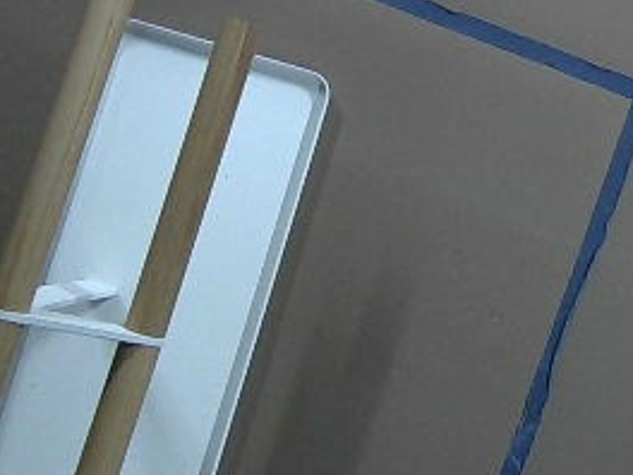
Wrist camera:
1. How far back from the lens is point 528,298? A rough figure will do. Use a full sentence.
The camera sees point 528,298 at a depth of 51 cm.
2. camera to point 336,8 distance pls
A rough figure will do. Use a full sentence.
Point 336,8 appears at a camera distance of 52 cm.
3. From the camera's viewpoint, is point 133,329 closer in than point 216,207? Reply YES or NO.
YES
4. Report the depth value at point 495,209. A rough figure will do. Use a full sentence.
Seen from the camera, point 495,209 lies at a depth of 52 cm.
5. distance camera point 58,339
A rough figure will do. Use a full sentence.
In camera coordinates, point 58,339 has a depth of 53 cm.
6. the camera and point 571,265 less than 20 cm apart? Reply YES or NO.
NO
